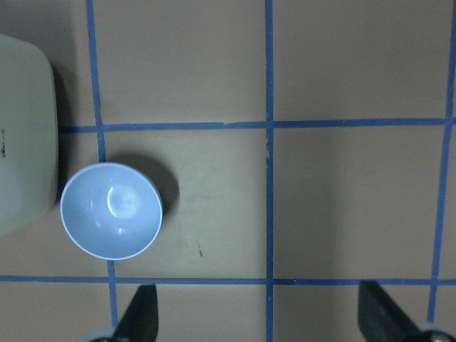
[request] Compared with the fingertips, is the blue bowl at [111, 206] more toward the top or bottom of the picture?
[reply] top
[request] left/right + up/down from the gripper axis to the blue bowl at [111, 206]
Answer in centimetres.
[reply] 19.1 left; 3.2 down
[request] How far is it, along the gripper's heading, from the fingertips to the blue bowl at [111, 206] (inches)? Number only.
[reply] 13.0
